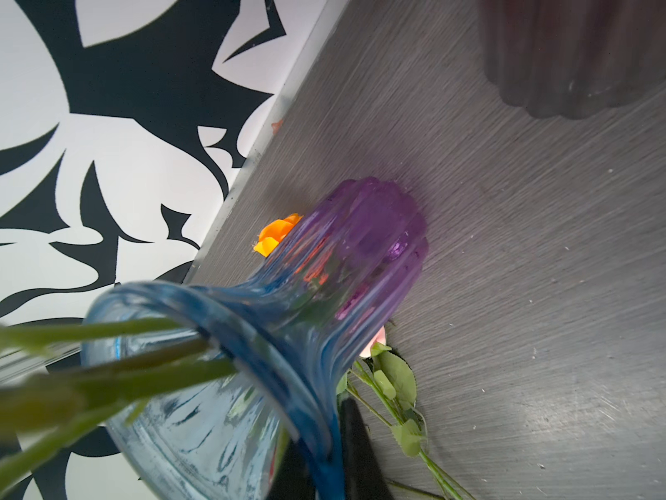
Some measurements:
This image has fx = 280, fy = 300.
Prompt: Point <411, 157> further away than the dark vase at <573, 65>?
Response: Yes.

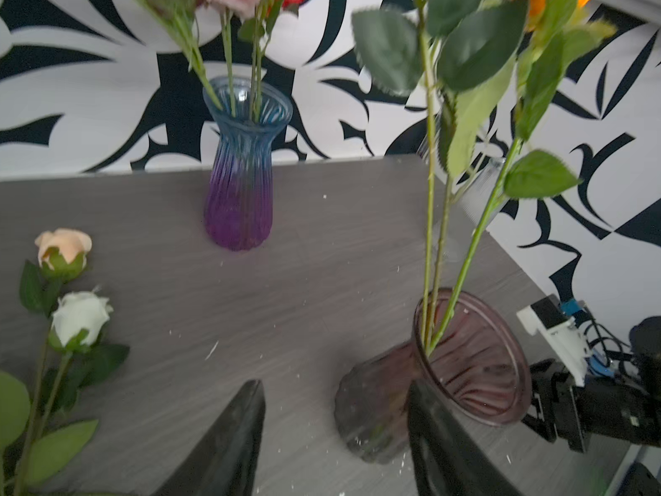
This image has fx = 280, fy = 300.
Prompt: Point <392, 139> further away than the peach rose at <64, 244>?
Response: Yes.

